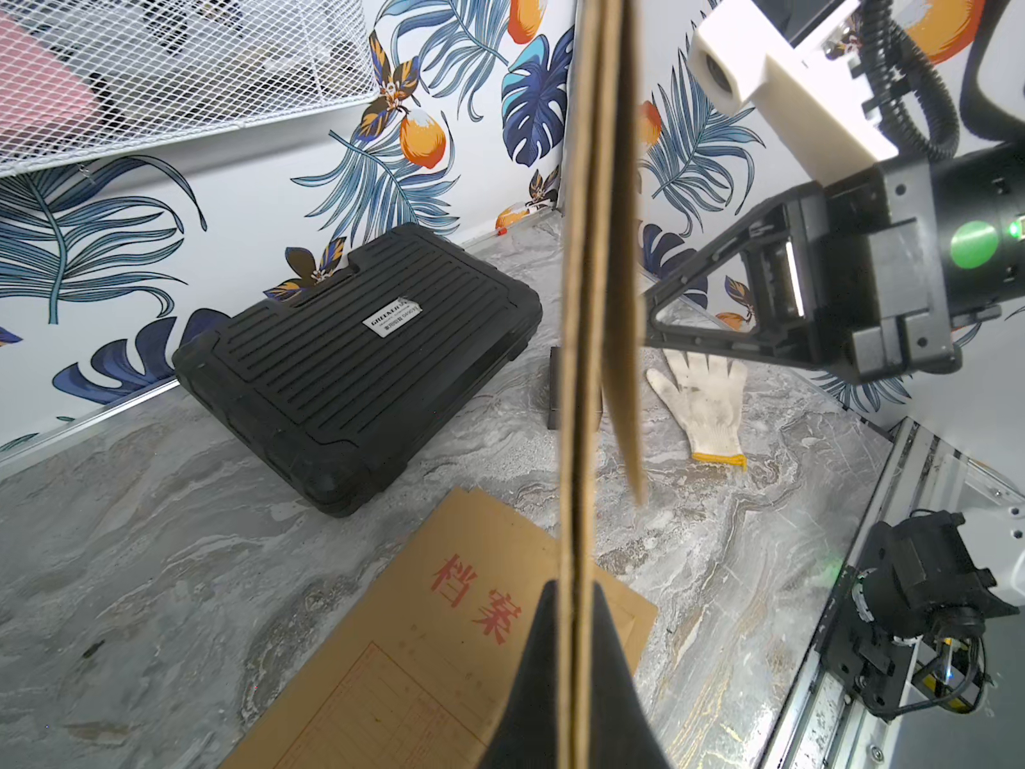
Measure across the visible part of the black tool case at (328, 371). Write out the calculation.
Actual size: about 36.0 cm
Edges: (252, 449), (453, 245)
Size in pixels = sqrt((453 - 252)^2 + (449 - 245)^2) = 286 px
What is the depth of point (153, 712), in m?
0.35
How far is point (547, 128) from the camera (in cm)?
81.7
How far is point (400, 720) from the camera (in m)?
0.36
